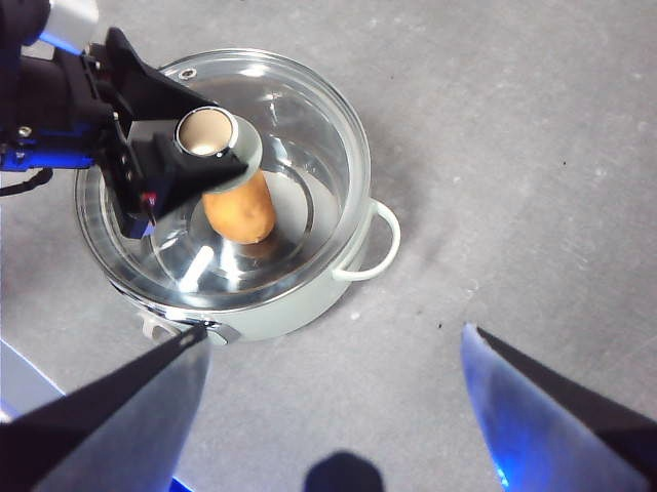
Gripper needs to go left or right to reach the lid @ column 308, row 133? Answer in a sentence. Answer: Compared with the jaws, the lid @ column 308, row 133 is off to the left.
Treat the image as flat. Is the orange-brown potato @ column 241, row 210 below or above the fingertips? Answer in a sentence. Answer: In the image, the orange-brown potato @ column 241, row 210 is above the fingertips.
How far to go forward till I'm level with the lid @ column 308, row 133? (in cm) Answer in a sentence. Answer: The lid @ column 308, row 133 lies ahead of the gripper tips, along the gripper axis, by 33.4 cm.
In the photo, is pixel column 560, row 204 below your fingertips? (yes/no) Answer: No.
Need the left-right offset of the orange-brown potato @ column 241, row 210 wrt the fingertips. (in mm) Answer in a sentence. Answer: The lateral move that lines the hand up with the orange-brown potato @ column 241, row 210 is 83 mm left.
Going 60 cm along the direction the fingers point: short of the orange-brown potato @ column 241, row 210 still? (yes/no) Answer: No.
